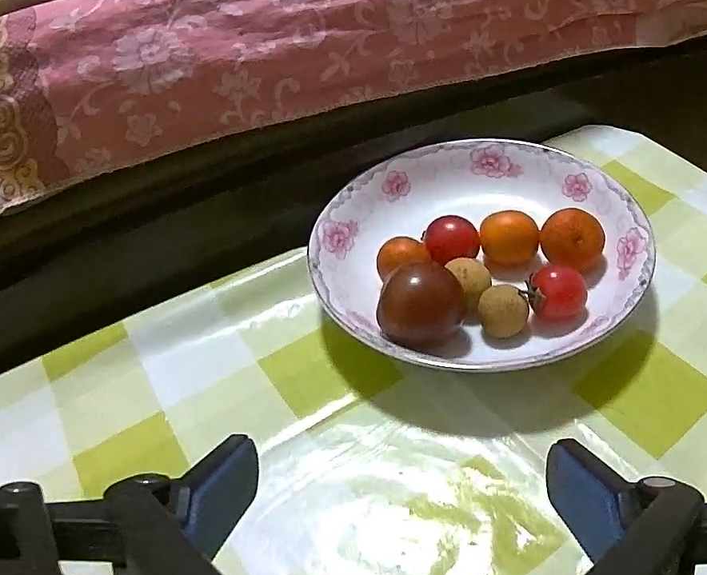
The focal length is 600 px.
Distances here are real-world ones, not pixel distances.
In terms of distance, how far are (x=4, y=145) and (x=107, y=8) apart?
9.7 centimetres

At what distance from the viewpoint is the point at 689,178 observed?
0.360 meters

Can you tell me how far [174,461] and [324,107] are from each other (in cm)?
21.7

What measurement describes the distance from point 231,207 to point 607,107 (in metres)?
0.291

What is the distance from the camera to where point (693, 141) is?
1.572ft

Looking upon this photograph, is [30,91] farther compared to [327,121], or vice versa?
[327,121]

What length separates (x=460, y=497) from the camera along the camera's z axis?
0.234 m

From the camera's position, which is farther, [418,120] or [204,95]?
[418,120]

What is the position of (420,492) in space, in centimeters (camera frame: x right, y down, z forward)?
(2.7, 8.6, 23.9)

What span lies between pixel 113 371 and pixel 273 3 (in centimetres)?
22.6

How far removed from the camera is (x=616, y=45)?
0.393m

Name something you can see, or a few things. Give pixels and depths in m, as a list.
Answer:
- green-checked table (141, 362): 0.314 m
- flowered plate (633, 242): 0.289 m

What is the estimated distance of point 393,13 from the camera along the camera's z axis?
336 mm

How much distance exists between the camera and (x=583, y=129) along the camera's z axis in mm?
414

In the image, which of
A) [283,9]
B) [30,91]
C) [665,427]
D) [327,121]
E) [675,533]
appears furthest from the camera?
[327,121]

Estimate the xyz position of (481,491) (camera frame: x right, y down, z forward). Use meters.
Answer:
(0.052, 0.085, 0.234)

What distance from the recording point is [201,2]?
309mm

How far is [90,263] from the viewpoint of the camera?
12.82 inches
